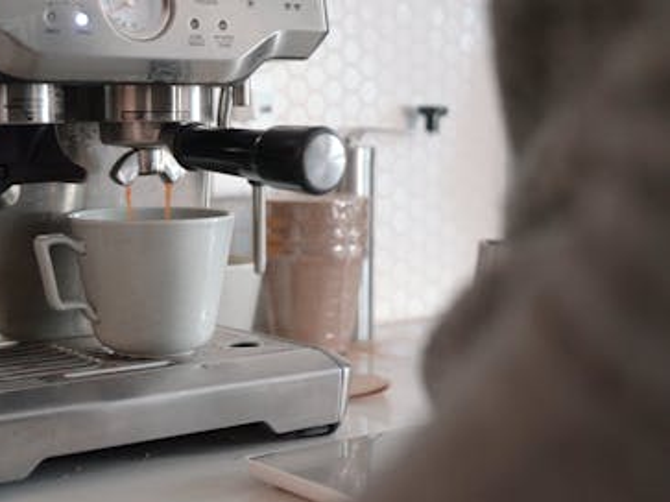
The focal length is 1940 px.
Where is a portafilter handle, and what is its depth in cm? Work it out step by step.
Location: (264, 154)
Edge pixels: (163, 139), (346, 165)
Size in pixels = sqrt((346 - 163)^2 + (165 - 139)^2) = 185 px
True size ≈ 10.0 cm
Depth = focal length * true size / size in pixels = 1940 * 10.0 / 185 = 104.9 cm
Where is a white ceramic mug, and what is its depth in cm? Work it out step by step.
Location: (144, 275)
Edge pixels: (39, 264), (220, 283)
Size in pixels = sqrt((220 - 39)^2 + (283 - 264)^2) = 182 px
True size ≈ 10.6 cm
Depth = focal length * true size / size in pixels = 1940 * 10.6 / 182 = 113.0 cm
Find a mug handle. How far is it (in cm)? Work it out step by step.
Location: (50, 274)
Edge pixels: (45, 235), (95, 322)
Size in pixels = sqrt((95 - 45)^2 + (322 - 235)^2) = 100 px
True size ≈ 5.9 cm
Depth = focal length * true size / size in pixels = 1940 * 5.9 / 100 = 114.5 cm
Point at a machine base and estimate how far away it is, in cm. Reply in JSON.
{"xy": [52, 406], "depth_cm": 105.4}
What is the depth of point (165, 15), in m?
1.093
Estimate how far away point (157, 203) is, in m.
1.248
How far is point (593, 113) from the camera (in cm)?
55.9
